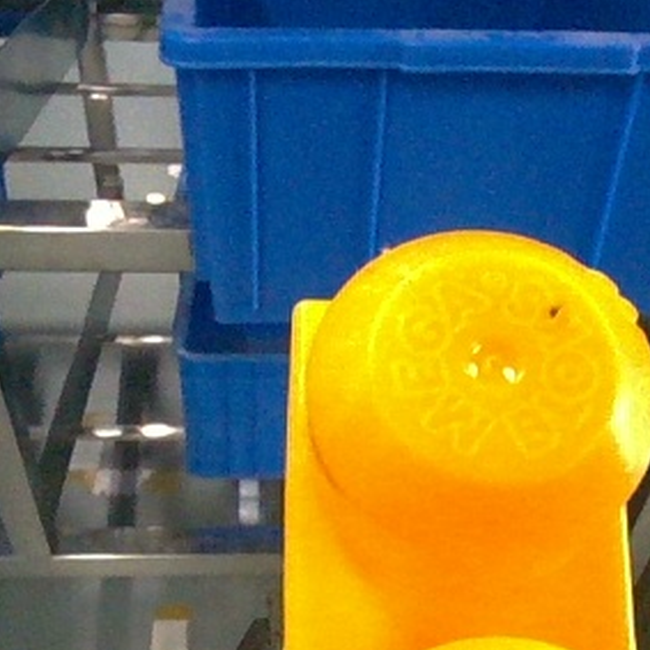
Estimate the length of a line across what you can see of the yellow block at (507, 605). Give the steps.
Physical span ≈ 2.7 cm
Edges: (285, 605), (630, 605)
Apparent span = 630 − 285 = 345 px
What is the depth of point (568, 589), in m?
0.074
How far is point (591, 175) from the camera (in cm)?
52.9
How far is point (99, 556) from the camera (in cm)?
100.7
